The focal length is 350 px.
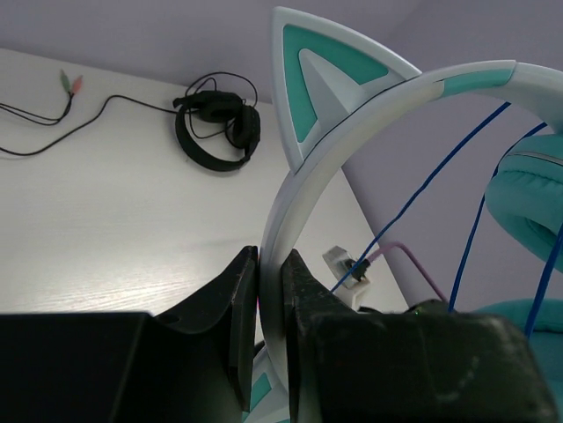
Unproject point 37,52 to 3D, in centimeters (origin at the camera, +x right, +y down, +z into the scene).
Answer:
(-39.8, -26.4, 55.0)

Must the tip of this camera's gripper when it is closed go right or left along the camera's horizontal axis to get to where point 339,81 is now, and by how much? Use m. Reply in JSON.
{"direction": "right", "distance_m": 0.023}

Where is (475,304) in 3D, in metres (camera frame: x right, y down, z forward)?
(0.403, 0.185, 0.718)

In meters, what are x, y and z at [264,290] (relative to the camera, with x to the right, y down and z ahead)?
(-0.007, 0.026, 0.123)

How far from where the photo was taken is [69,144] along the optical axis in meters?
0.508

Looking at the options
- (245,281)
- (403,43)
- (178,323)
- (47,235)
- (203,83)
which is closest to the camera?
(178,323)

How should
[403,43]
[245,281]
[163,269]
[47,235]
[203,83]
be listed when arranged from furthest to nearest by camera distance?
[403,43], [203,83], [163,269], [47,235], [245,281]

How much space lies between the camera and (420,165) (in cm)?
78.5

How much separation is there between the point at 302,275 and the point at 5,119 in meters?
0.555

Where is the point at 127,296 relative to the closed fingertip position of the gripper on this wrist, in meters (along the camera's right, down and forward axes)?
(-0.202, 0.090, 0.304)

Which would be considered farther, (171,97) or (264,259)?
(171,97)

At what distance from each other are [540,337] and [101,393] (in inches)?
7.41

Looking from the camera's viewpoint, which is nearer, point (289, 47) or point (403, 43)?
point (289, 47)

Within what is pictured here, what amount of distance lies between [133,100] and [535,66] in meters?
0.641

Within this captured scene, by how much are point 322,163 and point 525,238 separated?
0.101m

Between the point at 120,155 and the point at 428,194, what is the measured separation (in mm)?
634

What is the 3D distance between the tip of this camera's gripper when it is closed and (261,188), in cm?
56.6

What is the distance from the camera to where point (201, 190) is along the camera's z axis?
0.614 metres

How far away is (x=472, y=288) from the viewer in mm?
720

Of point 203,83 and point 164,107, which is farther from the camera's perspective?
point 203,83

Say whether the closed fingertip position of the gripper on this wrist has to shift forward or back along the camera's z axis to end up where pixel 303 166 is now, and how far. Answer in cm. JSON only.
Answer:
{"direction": "back", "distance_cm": 3.7}

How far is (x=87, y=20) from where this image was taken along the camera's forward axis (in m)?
0.537

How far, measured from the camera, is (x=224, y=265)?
56.8 centimetres

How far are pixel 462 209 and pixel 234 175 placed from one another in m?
0.481

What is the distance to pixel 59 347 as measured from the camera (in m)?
0.032

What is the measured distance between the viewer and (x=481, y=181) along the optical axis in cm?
69.3

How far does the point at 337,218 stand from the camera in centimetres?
80.8
